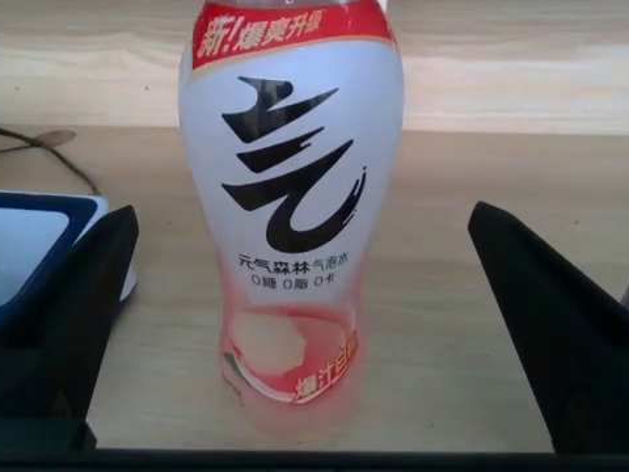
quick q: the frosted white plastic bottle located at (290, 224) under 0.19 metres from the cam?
yes
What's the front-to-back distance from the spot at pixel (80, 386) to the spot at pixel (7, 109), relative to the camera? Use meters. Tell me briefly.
Just about 0.374 metres.
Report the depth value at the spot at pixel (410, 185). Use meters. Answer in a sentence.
The depth is 0.396 metres.
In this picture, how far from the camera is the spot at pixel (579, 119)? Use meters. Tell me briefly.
Approximately 0.443 metres.
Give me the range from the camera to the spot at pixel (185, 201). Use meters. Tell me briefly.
Somewhere near 0.361 metres.
